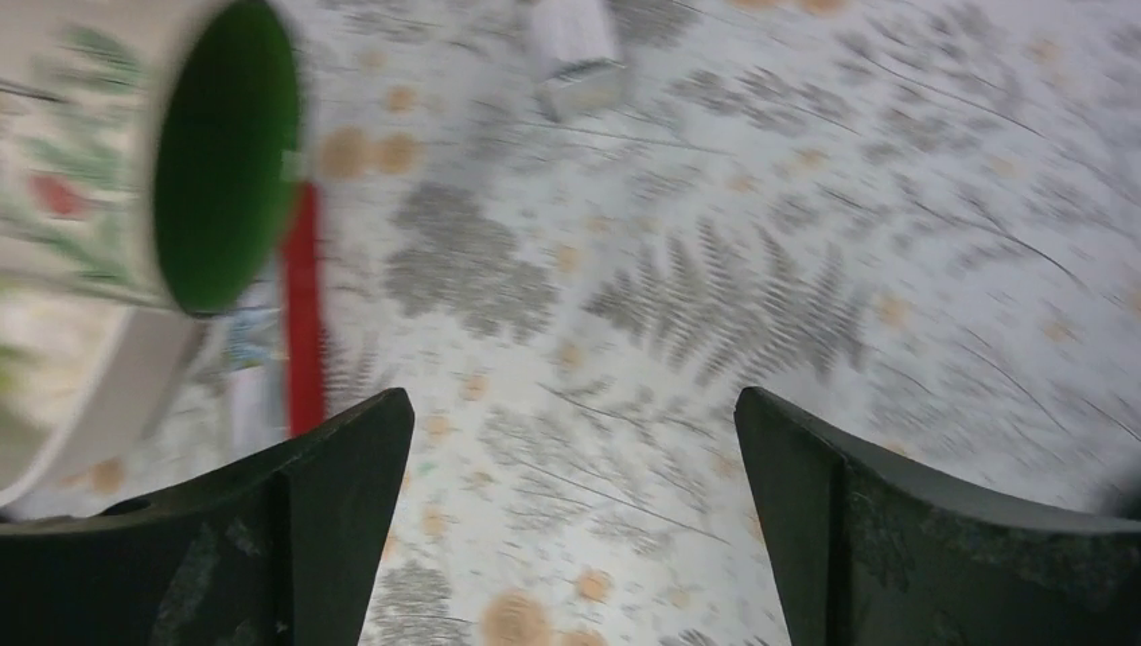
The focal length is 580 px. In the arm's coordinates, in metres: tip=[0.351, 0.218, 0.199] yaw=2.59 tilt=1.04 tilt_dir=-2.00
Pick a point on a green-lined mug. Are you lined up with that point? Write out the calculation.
Green-lined mug: at (152, 84)
Going straight down, the gripper lands at: (645, 409)
Offset right in the image ≈ -0.090 m
Offset up in the image ≈ 0.074 m
Image right, in the arm's axes = (cos(yaw), sin(yaw)) = (cos(2.59), sin(2.59)) = (-0.852, 0.524)
Image up, in the arm's axes = (-sin(yaw), cos(yaw)) = (-0.524, -0.852)
Move = offset right · image right + offset up · image up = -0.090 · (-0.852, 0.524) + 0.074 · (-0.524, -0.852) = (0.038, -0.110) m
Target = tip + move = (0.351, 0.218) + (0.038, -0.110) = (0.389, 0.108) m
Distance to move = √(0.038² + (-0.110)²) = 0.116 m
Lined up (within 0.02 m)? 0.116 ≥ 0.02, so no
